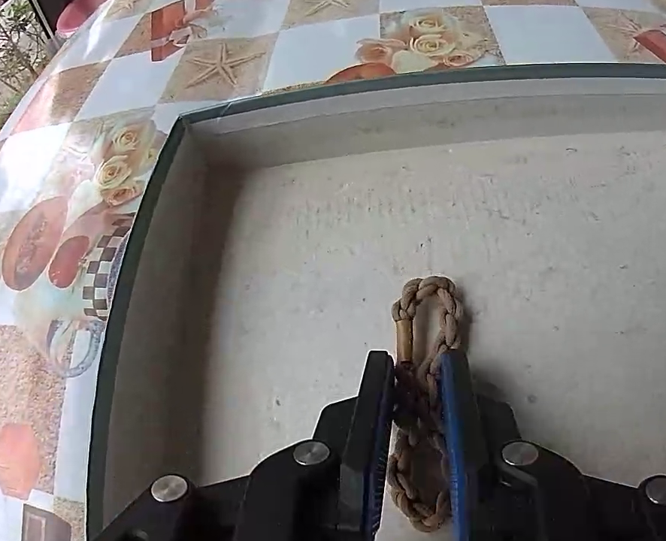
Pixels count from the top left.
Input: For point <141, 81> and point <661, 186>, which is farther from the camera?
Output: Point <141, 81>
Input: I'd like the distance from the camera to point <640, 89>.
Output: 0.146 m
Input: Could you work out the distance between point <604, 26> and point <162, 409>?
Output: 0.294 m
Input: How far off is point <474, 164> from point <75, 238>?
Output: 0.180 m
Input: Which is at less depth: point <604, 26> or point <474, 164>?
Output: Point <474, 164>
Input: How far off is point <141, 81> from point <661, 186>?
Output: 0.285 m
